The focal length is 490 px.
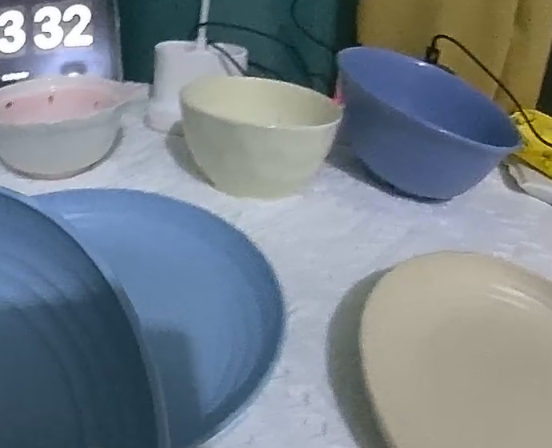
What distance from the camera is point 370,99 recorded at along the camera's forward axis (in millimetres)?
349

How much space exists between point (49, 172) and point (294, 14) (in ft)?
1.070

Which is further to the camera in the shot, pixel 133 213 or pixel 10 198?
pixel 133 213

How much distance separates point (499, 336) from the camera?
270 mm

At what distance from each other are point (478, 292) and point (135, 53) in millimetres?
426

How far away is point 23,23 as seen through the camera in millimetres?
425

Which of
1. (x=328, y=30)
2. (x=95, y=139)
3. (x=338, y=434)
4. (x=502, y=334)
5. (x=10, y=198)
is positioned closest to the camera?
(x=10, y=198)

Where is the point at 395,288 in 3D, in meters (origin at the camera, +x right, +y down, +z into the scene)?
(0.064, 0.031, 0.256)

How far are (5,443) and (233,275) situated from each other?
15.5 cm

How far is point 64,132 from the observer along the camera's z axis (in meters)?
0.311

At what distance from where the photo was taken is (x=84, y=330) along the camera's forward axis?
0.127 metres

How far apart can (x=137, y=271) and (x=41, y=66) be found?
299 mm

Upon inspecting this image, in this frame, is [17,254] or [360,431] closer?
[17,254]

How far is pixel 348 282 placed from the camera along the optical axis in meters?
0.294

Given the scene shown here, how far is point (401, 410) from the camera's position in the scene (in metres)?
0.211

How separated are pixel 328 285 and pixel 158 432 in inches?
7.71

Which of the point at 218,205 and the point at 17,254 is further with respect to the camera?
the point at 218,205

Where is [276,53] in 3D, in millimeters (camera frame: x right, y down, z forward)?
(10, -192, 534)

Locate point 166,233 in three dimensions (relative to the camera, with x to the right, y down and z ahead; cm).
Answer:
(-6.3, 0.5, 28.0)

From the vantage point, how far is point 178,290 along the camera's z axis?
0.249 metres

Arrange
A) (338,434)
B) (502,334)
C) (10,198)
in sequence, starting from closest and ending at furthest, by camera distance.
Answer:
(10,198)
(338,434)
(502,334)

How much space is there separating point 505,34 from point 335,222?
0.333 metres

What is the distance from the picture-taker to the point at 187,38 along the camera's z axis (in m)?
0.497
